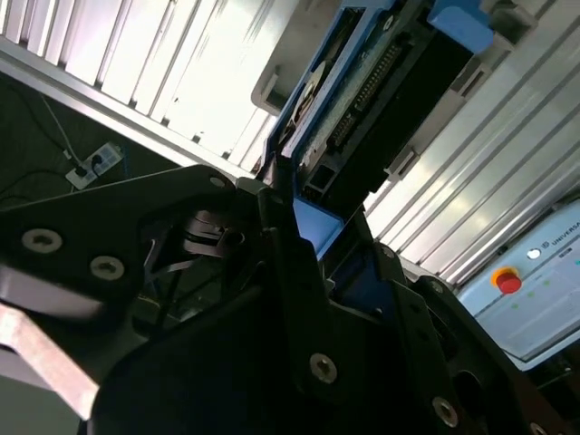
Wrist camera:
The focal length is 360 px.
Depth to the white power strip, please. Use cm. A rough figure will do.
129 cm
